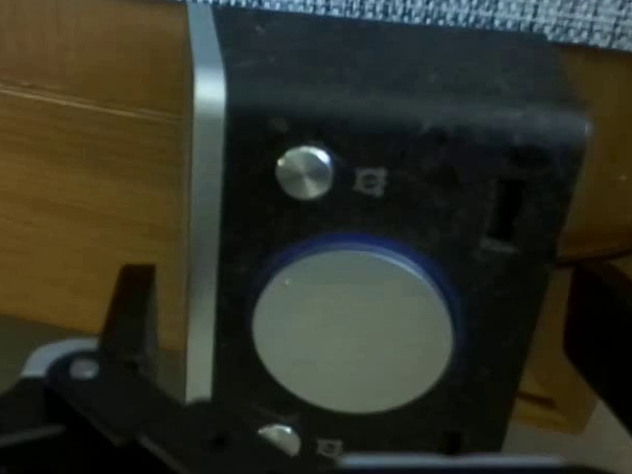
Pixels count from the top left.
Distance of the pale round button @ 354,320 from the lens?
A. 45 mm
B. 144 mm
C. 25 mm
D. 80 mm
B. 144 mm

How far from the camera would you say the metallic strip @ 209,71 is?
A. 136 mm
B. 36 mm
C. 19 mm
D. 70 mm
A. 136 mm

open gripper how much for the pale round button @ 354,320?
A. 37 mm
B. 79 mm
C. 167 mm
A. 37 mm

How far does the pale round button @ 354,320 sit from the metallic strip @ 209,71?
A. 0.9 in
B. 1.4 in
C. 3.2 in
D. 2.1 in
D. 2.1 in

